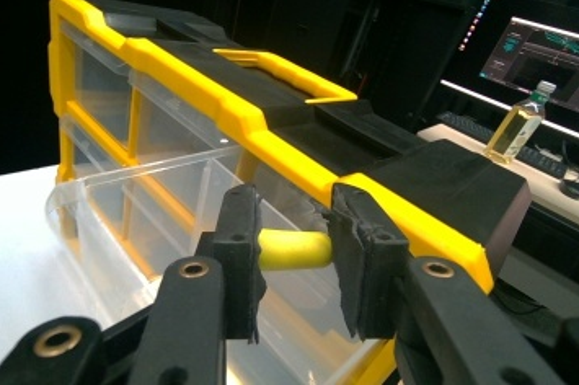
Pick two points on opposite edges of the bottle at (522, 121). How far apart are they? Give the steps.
Physical size ≈ 8.8 cm
Endpoints: (509, 112), (534, 130)
Apparent size = √((534 − 509)² + (130 − 112)²) = 31 px
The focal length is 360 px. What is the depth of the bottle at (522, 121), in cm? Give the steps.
Depth = focal length × physical size ÷ apparent size = 360 × 8.8 ÷ 31 = 102.2 cm
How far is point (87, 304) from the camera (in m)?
0.418
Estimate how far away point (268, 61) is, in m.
0.333
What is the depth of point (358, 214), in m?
0.086
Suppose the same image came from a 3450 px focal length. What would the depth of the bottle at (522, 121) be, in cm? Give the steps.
Depth = focal length × physical size ÷ apparent size = 3450 × 8.8 ÷ 31 = 979.4 cm
